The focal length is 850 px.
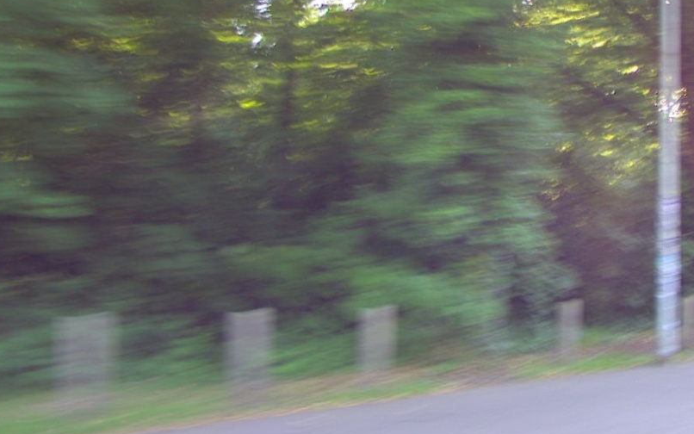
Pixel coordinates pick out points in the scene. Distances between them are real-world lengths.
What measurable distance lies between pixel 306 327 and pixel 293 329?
26 centimetres

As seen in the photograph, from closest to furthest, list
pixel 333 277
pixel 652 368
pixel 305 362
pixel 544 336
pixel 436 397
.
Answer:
pixel 436 397 → pixel 305 362 → pixel 652 368 → pixel 333 277 → pixel 544 336

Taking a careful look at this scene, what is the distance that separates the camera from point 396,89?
1054 centimetres

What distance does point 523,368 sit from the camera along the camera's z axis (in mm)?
10623

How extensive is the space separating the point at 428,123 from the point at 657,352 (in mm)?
5551

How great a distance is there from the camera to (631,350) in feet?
41.5

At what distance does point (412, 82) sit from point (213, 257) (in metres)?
4.81

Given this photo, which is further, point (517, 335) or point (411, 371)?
point (517, 335)

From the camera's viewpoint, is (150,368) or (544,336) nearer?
(150,368)

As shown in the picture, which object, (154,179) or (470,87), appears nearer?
(470,87)

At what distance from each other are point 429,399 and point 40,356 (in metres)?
3.92

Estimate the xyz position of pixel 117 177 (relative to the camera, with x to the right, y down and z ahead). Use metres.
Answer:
(-3.36, -0.54, 12.66)

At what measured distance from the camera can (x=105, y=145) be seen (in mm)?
13673

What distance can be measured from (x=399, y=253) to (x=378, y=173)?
3.28 m

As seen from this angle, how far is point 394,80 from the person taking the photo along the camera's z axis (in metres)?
10.9

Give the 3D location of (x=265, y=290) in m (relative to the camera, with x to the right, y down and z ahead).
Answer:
(-1.19, 1.05, 12.59)

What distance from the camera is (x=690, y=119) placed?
18032 mm

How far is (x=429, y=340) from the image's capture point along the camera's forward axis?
10974mm

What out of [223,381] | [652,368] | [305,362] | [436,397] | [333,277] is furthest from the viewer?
[333,277]

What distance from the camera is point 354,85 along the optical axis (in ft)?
65.5

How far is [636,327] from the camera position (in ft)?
54.0

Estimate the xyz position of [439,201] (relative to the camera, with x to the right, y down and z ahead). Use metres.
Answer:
(1.14, -0.18, 10.47)

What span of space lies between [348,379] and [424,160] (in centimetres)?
292
